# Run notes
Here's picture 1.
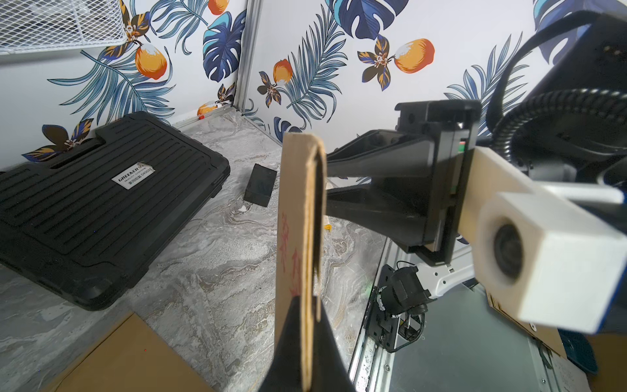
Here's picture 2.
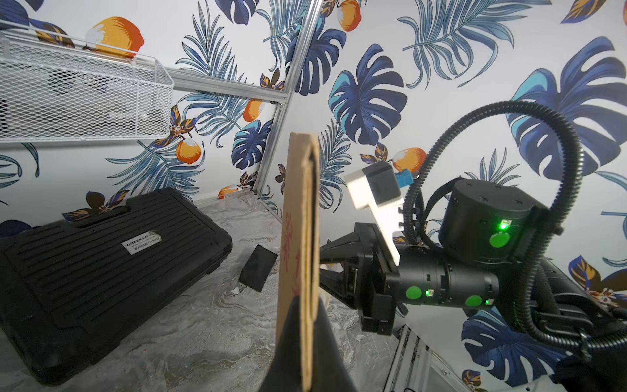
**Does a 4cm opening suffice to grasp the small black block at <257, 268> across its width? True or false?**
false

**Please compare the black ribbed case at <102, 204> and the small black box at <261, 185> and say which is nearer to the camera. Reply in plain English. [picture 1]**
Of the black ribbed case at <102, 204> and the small black box at <261, 185>, the shallower in depth is the black ribbed case.

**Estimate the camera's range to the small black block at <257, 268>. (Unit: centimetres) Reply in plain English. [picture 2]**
The estimated depth of the small black block at <257, 268> from the camera is 59.9cm.

